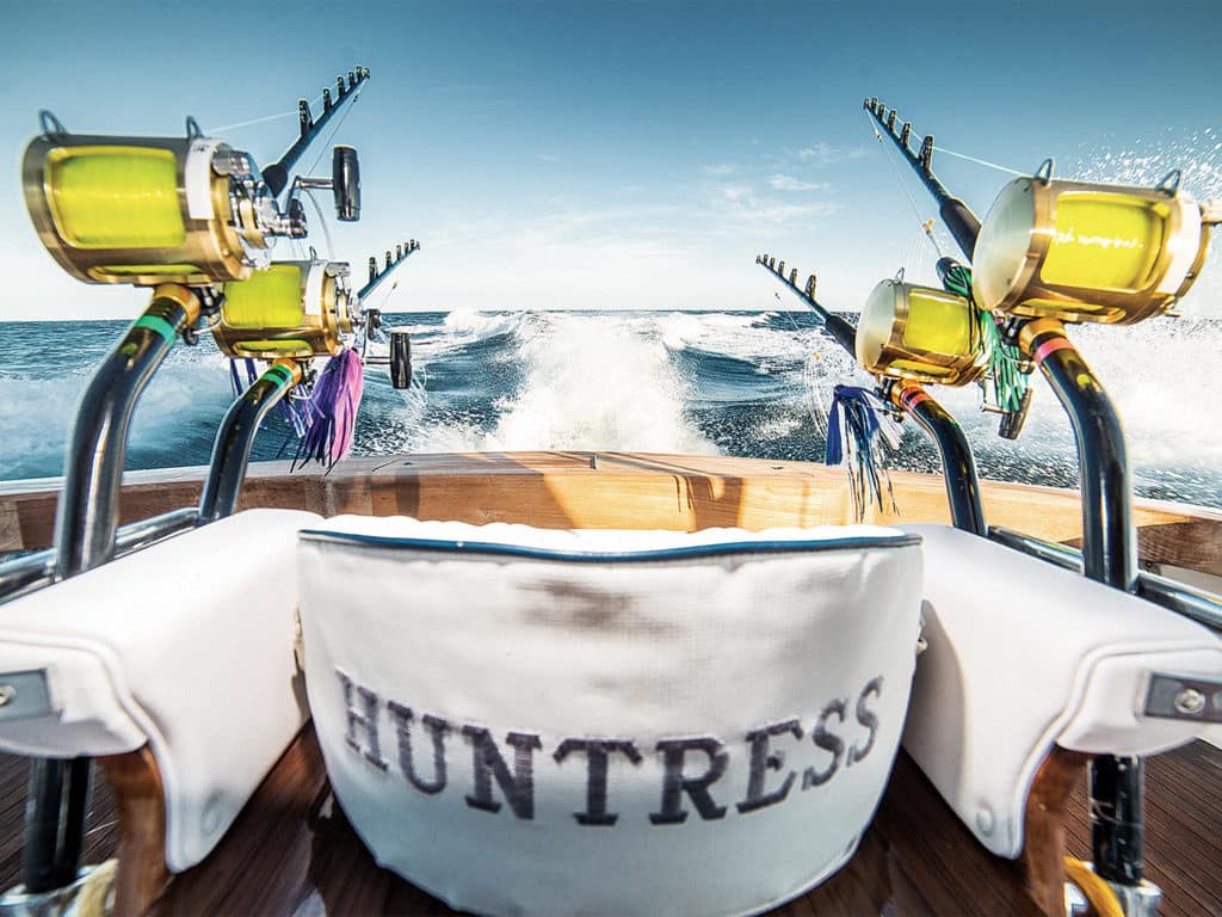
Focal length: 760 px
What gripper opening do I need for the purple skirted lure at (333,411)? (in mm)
About 62 mm.

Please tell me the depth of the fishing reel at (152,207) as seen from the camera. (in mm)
The camera is 598 mm from the fishing reel at (152,207).

